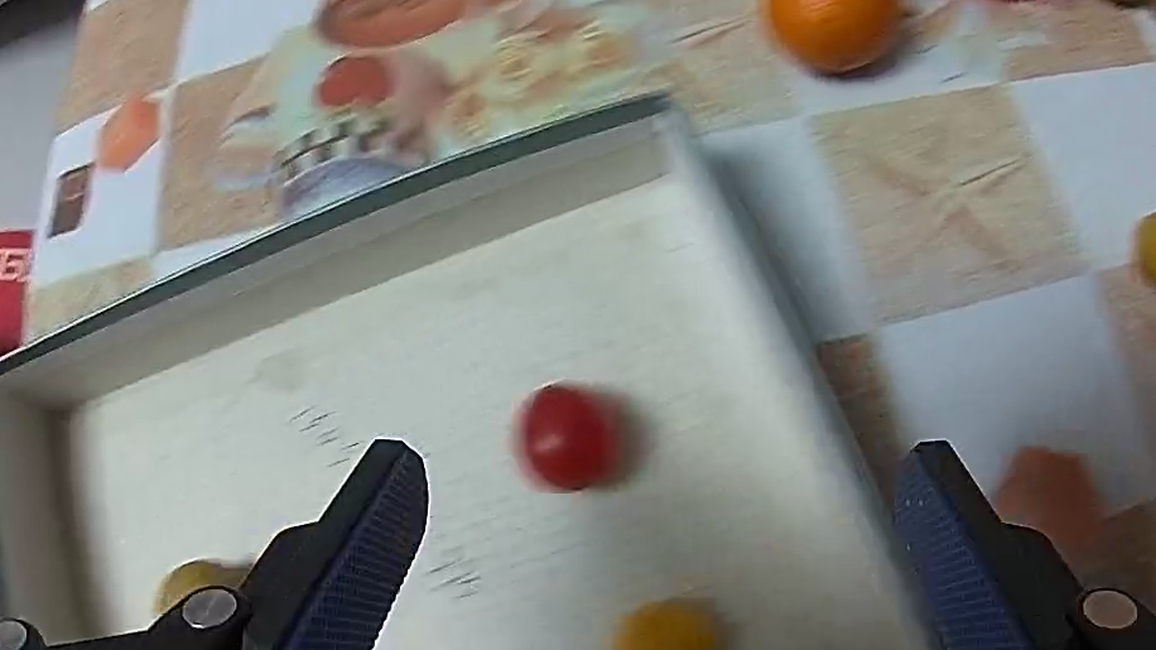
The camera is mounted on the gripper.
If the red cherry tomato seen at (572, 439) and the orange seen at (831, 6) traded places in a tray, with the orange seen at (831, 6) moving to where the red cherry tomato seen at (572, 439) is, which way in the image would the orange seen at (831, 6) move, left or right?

left

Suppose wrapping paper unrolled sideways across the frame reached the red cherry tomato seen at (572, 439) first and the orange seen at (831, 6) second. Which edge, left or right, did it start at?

left

